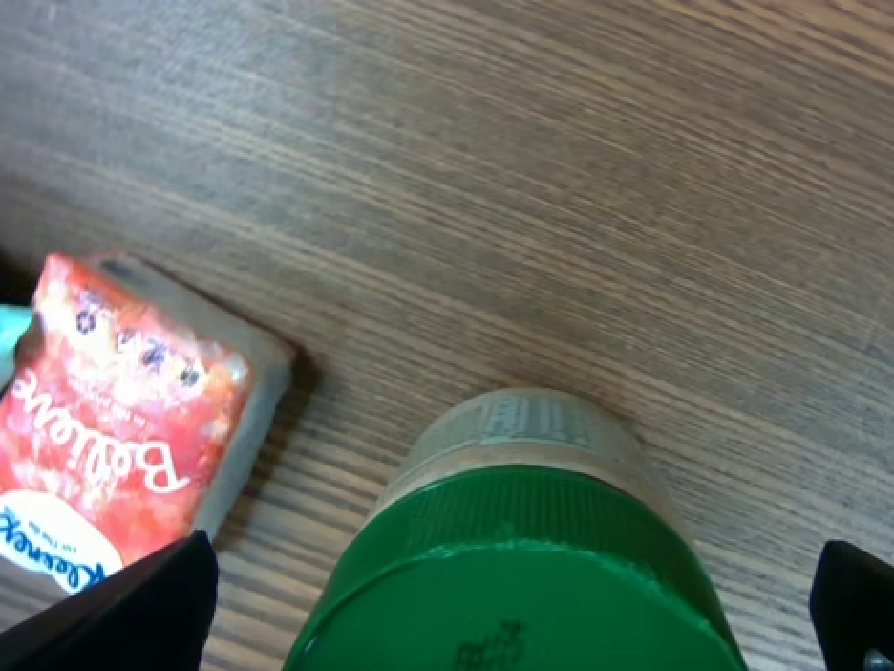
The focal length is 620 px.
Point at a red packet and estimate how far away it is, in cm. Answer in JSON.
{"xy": [109, 461], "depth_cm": 13.4}
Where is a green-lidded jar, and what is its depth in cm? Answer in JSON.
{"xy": [522, 582], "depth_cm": 7.2}
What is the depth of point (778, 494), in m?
0.158
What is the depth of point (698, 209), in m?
0.148
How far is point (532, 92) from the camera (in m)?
0.146
